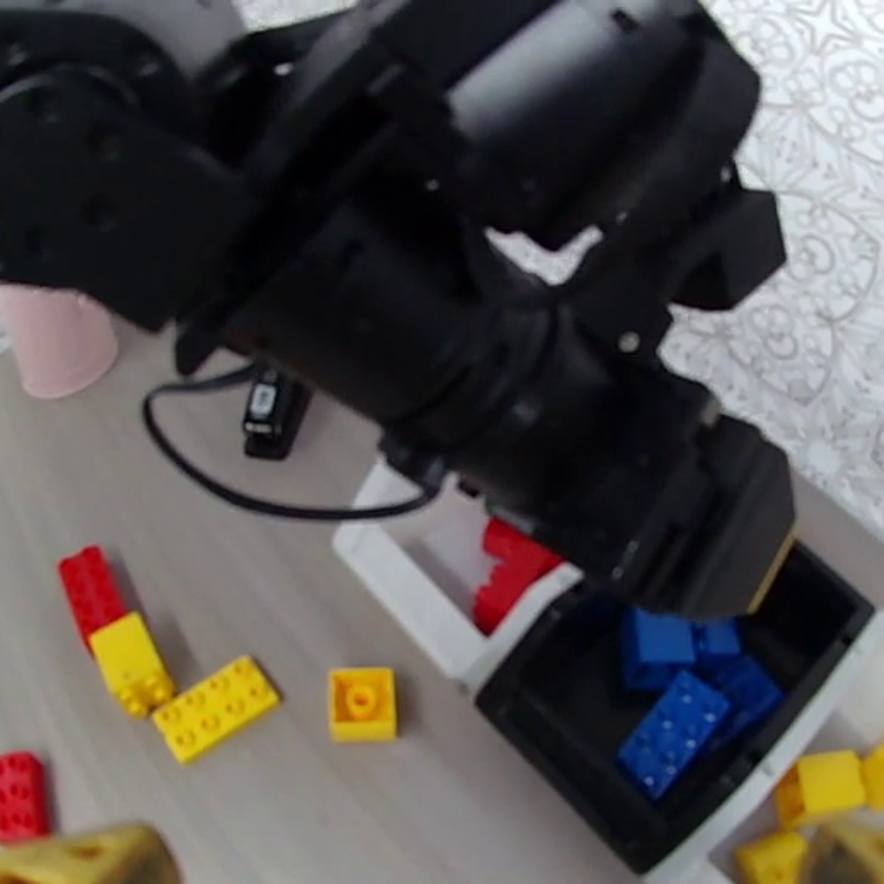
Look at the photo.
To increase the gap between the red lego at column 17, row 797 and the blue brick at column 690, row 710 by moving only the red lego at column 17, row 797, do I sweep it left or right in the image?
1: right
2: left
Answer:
2
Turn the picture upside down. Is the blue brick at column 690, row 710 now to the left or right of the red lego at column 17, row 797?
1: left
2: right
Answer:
1
